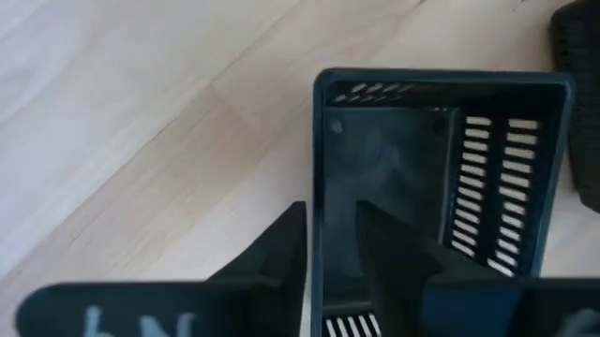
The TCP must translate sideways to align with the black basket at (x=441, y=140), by 7 centimetres right.
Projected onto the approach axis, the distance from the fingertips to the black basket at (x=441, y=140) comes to 8 centimetres.
